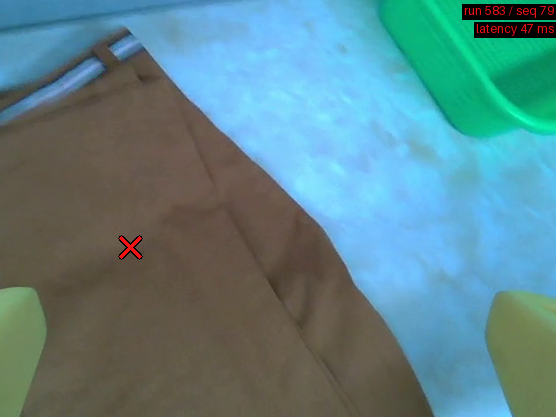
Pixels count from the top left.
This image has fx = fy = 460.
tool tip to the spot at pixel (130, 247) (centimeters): 28
